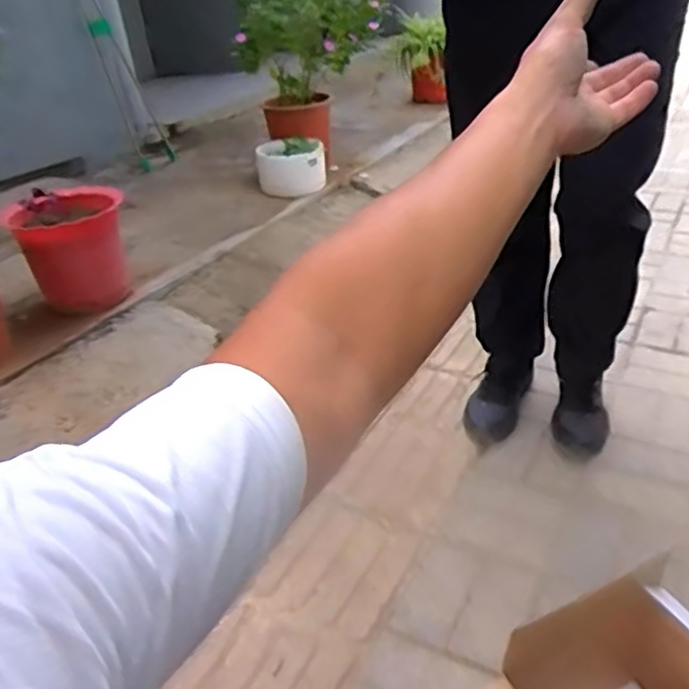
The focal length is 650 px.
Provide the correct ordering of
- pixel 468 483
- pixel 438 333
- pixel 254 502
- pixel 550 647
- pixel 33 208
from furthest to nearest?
pixel 33 208, pixel 468 483, pixel 550 647, pixel 438 333, pixel 254 502

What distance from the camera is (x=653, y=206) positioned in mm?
2284

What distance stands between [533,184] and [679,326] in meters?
1.417

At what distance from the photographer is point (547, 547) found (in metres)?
1.083

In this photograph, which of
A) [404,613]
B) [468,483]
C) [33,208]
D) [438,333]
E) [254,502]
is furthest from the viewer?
[33,208]

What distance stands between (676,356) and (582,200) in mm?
644

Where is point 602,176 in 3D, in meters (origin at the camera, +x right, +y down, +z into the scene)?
(0.423, -0.275, 1.065)

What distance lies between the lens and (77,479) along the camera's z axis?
214 millimetres

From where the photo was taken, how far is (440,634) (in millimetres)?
972

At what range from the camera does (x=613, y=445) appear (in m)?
1.291

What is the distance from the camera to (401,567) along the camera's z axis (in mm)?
1076

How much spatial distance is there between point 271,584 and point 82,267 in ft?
3.520

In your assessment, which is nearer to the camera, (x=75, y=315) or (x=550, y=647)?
(x=550, y=647)

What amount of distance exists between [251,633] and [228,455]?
87.9 centimetres

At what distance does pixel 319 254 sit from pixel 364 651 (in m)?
0.805

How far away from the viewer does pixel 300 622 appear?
1017mm

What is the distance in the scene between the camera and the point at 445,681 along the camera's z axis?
90.9 cm

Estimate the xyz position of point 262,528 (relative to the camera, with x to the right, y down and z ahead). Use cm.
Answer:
(-3.2, 7.1, 25.1)

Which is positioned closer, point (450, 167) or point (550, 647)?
point (450, 167)

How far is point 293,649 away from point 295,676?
0.045 meters

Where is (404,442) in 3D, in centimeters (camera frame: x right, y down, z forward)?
(13.1, 21.3, 140.9)

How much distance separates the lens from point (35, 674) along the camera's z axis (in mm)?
169
